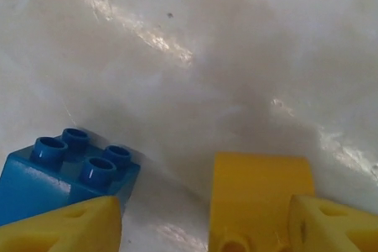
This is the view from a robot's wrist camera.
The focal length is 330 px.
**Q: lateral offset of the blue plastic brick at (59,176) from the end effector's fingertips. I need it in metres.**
0.04 metres left

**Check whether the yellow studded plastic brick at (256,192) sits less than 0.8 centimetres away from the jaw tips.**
No

